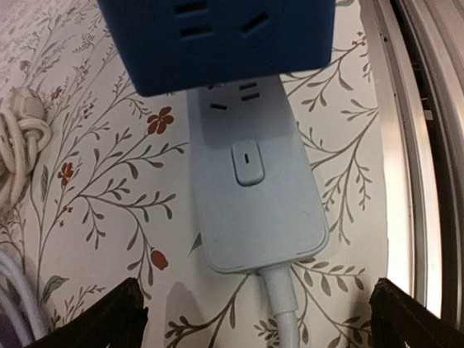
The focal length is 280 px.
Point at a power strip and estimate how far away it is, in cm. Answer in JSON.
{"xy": [260, 208], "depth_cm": 9.5}
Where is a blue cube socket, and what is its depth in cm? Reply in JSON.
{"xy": [194, 24], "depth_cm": 6.2}
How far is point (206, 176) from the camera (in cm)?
10.3
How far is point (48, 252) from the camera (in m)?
0.129
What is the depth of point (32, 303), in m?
0.115
